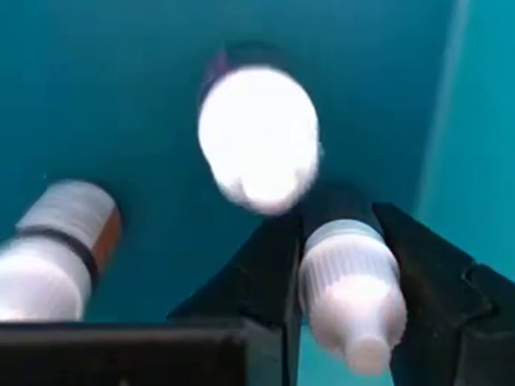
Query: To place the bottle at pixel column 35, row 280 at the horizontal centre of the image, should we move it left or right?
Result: right
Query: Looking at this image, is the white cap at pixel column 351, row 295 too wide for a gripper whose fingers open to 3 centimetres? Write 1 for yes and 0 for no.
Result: 0
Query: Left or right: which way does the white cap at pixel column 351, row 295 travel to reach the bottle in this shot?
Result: left
